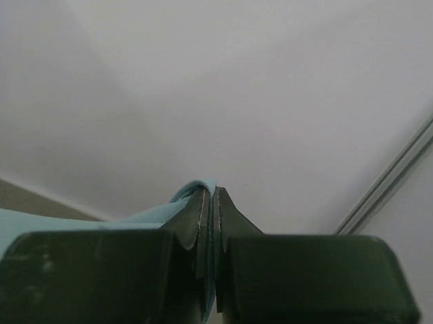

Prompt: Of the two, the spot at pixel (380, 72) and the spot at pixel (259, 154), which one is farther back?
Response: spot at pixel (259, 154)

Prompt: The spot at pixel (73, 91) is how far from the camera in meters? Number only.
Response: 0.606

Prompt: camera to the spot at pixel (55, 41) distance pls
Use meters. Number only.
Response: 0.556

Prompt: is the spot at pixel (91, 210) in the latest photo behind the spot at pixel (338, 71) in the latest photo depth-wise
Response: yes

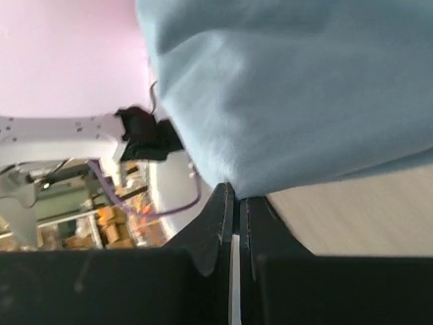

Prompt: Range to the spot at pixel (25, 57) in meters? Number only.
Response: 0.803

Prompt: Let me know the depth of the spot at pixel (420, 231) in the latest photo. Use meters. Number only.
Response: 0.293

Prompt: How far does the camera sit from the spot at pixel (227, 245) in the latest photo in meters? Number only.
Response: 0.086

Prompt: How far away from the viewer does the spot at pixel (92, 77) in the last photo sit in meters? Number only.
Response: 0.900

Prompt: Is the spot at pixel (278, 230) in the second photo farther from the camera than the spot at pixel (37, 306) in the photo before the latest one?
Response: yes

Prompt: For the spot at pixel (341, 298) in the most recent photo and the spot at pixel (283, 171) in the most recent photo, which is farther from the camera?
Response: spot at pixel (283, 171) in the most recent photo

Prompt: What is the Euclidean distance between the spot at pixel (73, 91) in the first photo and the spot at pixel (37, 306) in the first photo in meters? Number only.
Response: 0.676

